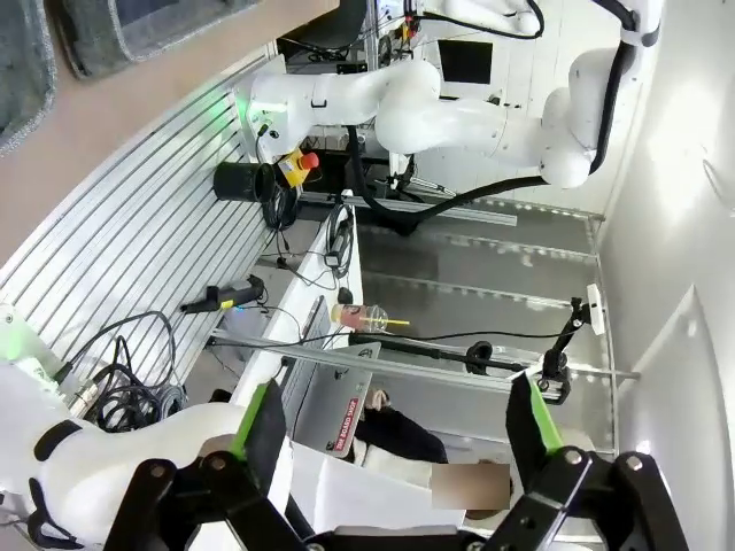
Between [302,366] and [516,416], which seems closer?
[516,416]

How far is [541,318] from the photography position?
3.121 metres

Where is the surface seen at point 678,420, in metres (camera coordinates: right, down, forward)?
(1.880, 0.851, 1.970)

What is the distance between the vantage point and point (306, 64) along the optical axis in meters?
1.793

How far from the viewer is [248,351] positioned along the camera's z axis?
85.6 cm

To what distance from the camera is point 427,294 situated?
3354 millimetres

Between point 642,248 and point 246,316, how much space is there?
10.260ft

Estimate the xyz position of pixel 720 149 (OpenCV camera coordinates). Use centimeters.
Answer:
(205.5, -78.2, 173.9)

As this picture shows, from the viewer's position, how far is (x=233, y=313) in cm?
88.4

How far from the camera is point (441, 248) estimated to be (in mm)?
3700

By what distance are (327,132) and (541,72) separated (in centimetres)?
210.1

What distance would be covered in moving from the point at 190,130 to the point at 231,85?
0.502 ft

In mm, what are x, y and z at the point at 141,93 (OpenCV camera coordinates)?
(-255, -209, 379)

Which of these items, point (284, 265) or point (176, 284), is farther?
point (284, 265)

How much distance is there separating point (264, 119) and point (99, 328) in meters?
0.542

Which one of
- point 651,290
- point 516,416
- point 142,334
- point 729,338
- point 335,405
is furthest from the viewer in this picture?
point 651,290

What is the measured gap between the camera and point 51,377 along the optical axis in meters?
0.428

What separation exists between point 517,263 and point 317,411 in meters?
2.895

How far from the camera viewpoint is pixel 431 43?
7.876 ft

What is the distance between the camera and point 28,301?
397 millimetres

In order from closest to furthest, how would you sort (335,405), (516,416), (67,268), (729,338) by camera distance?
(516,416)
(67,268)
(335,405)
(729,338)

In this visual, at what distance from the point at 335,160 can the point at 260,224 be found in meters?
1.628

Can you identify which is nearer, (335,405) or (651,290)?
(335,405)
